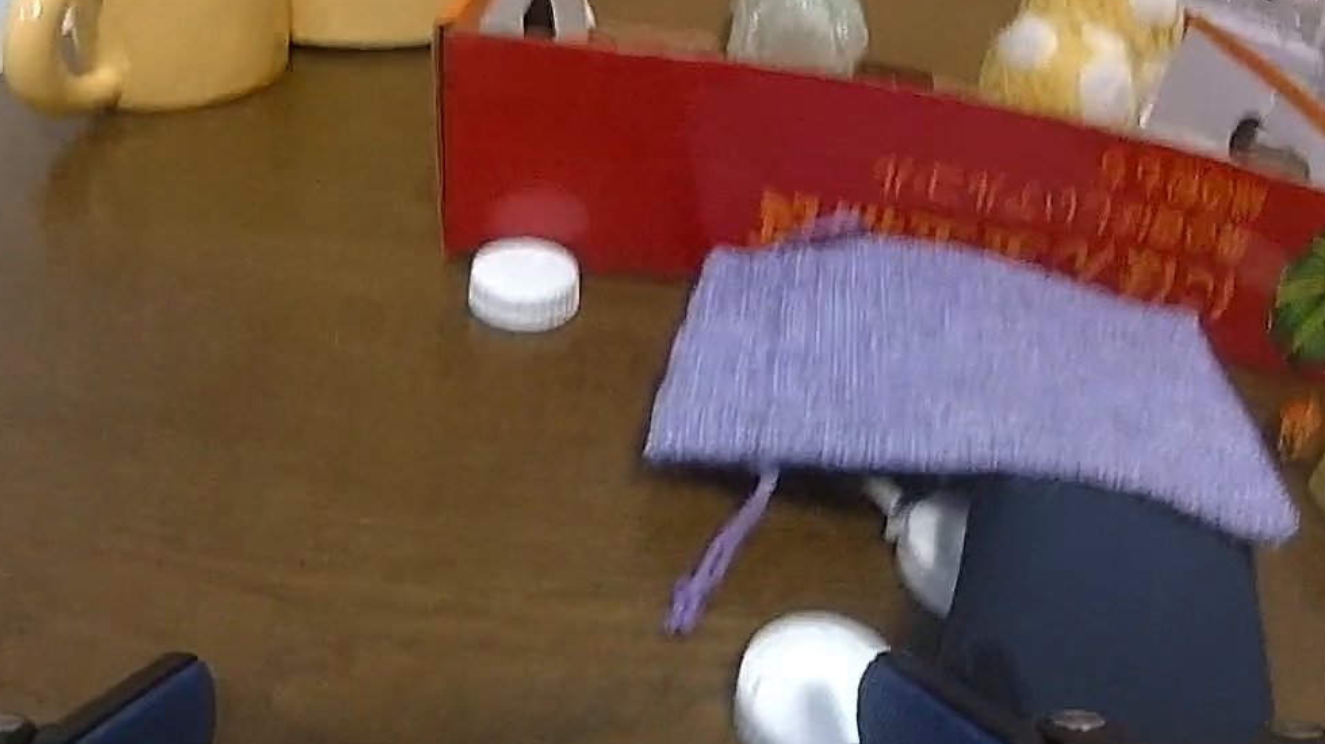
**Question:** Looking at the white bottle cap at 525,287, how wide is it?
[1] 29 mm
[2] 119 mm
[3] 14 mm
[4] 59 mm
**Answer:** [1]

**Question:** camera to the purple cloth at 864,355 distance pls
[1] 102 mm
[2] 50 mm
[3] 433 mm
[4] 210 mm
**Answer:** [4]

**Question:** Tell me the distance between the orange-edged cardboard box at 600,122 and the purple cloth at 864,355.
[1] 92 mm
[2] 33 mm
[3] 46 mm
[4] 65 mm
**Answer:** [1]

